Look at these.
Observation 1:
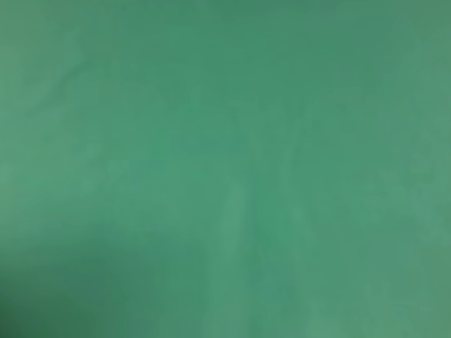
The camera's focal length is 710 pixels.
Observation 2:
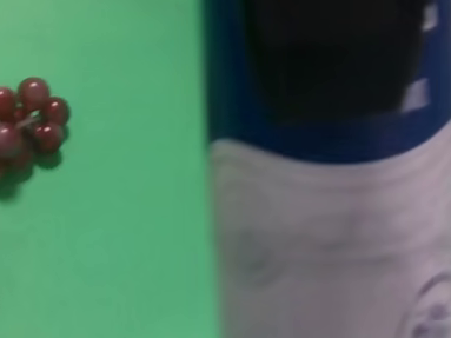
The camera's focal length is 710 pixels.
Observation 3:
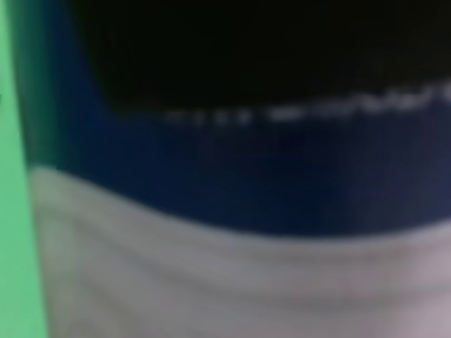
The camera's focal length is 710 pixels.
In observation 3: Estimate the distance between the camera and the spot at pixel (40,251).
Maybe 31.8 cm.
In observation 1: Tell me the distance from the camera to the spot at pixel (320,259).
Around 42.3 cm.
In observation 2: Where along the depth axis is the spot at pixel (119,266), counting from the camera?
About 37.7 cm.
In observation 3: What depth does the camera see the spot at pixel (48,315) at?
Depth: 30.0 cm.
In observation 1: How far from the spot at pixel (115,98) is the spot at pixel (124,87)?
I'd say 1.2 cm.
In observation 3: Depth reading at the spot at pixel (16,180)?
Maybe 33.4 cm.
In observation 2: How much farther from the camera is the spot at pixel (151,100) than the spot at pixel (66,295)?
Roughly 9.9 cm.
